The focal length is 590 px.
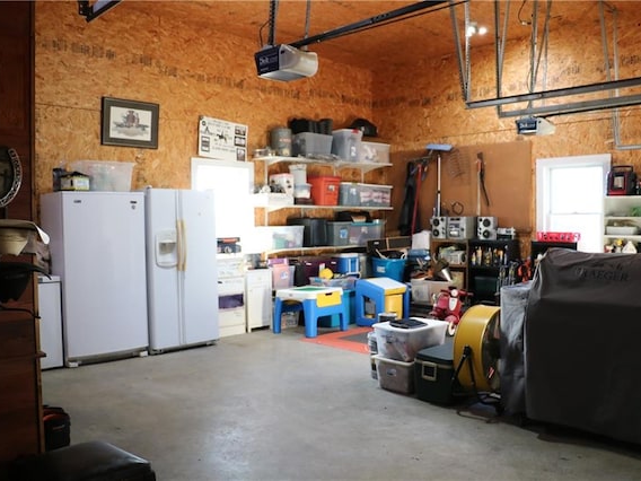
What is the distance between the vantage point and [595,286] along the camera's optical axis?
13.0ft

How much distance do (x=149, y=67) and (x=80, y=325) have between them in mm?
3221

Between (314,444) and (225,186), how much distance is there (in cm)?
472

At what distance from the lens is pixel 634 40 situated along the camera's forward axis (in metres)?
7.31

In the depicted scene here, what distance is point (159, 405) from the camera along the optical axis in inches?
193

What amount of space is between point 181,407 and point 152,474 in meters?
2.18

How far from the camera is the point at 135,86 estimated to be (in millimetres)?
7111

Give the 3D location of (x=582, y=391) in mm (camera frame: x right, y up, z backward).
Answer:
(1759, -1010, -3895)

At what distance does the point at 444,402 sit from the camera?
476 centimetres

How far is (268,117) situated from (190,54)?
145cm

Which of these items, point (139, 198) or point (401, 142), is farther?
point (401, 142)

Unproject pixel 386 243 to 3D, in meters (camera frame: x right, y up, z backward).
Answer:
(1.03, -0.04, -9.14)

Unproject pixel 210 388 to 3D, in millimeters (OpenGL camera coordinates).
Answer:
(-997, -1346, -5343)

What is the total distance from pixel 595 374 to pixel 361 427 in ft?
5.47

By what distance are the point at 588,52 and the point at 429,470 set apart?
6315 millimetres

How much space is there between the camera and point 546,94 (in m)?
5.60

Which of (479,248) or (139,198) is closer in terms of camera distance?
(139,198)

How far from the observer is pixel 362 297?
325 inches

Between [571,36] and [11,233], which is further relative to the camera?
[571,36]

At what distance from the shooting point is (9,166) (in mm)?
2851

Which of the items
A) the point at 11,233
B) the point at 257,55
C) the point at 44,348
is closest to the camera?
the point at 11,233

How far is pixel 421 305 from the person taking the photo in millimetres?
8533

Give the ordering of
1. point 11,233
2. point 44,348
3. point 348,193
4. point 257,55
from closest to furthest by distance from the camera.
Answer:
1. point 11,233
2. point 257,55
3. point 44,348
4. point 348,193
